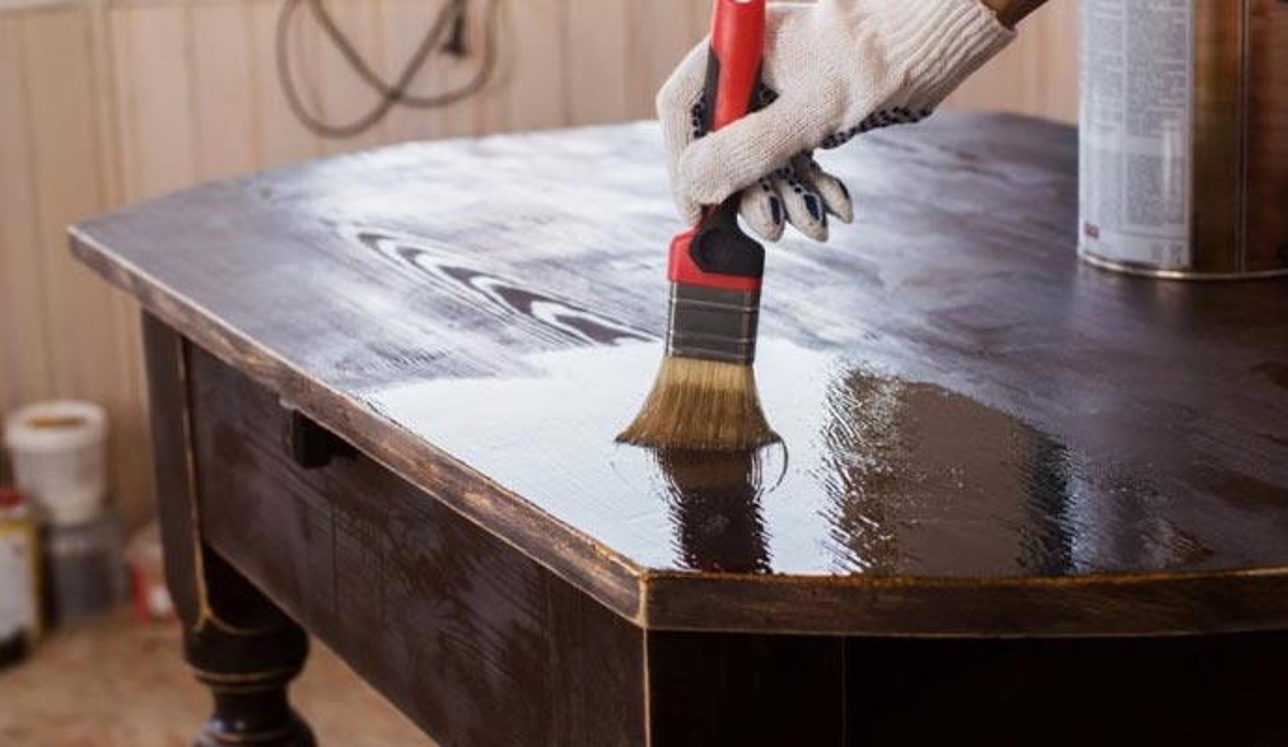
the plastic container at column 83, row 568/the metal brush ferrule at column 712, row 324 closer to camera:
metal brush ferrule
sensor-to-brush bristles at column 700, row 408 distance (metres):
1.8
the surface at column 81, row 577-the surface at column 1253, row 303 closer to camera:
surface at column 1253, row 303
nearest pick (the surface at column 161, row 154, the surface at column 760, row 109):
surface at column 760, row 109
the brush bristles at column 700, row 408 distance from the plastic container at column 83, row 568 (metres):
2.3
